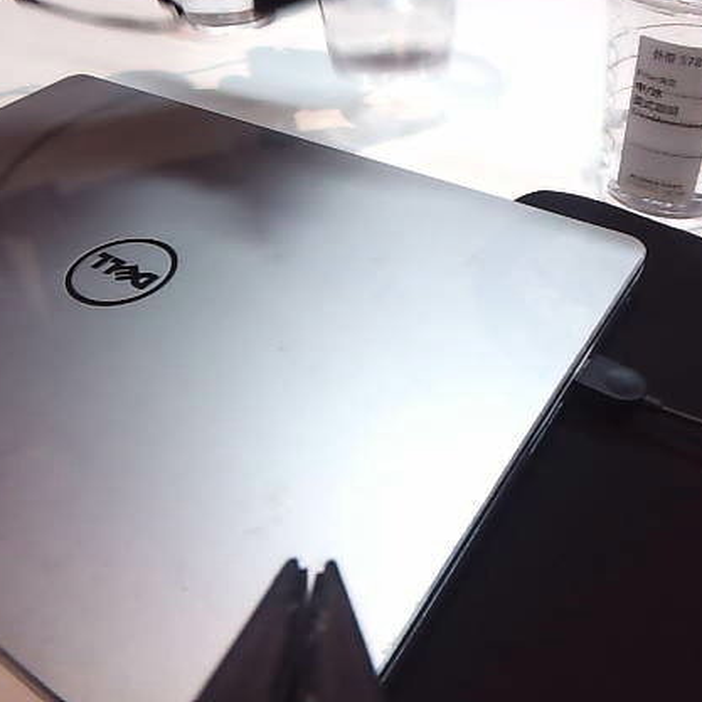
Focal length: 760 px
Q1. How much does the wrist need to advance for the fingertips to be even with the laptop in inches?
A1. 5.6 inches in the pointing direction.

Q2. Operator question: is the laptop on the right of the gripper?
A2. No.

